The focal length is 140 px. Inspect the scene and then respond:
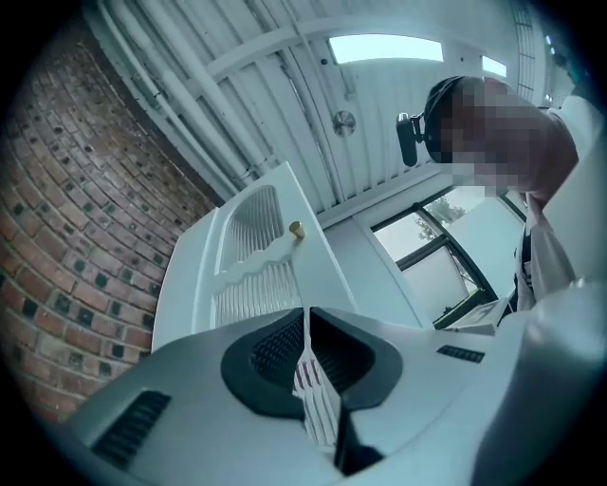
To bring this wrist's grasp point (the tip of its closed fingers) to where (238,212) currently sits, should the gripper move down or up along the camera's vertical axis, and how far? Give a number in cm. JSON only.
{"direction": "up", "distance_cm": 13.3}

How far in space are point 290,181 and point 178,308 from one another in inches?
15.97

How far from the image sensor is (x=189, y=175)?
2.546 feet

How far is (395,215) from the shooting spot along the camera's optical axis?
1942 mm

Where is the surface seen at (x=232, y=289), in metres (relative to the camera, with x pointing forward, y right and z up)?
(0.236, -0.128, -0.091)

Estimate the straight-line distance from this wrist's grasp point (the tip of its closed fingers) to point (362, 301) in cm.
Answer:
135.3

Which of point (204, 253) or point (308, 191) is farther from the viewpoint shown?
point (308, 191)

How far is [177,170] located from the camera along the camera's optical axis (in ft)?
2.225

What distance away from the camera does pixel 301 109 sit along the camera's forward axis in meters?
1.035

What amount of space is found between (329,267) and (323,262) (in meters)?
0.010

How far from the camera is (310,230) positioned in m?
0.213

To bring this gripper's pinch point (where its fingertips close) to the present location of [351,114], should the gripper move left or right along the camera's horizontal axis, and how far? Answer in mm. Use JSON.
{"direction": "right", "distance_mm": 332}

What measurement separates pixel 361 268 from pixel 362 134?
4.743 feet

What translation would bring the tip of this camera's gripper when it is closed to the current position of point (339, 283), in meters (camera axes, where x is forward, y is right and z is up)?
(0.046, 0.032, 0.004)

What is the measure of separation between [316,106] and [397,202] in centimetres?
156.7

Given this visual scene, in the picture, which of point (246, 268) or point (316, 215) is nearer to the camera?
point (246, 268)

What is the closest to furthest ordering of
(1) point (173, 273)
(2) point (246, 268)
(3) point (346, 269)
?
(2) point (246, 268) → (1) point (173, 273) → (3) point (346, 269)

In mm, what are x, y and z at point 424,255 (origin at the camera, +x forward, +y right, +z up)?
(1492, 1513, -205)

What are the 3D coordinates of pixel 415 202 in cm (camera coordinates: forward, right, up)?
(185.0, 172.1, 56.8)

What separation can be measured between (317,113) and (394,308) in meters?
1.906

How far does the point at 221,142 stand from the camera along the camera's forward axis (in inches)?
30.35

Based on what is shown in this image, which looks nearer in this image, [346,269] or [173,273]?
[173,273]

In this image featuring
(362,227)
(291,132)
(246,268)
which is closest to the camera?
(246,268)

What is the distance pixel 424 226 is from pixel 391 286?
1199 mm

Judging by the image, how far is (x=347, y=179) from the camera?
1.692 m

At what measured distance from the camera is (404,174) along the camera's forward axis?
5.701 feet

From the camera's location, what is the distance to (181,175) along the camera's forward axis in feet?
2.306
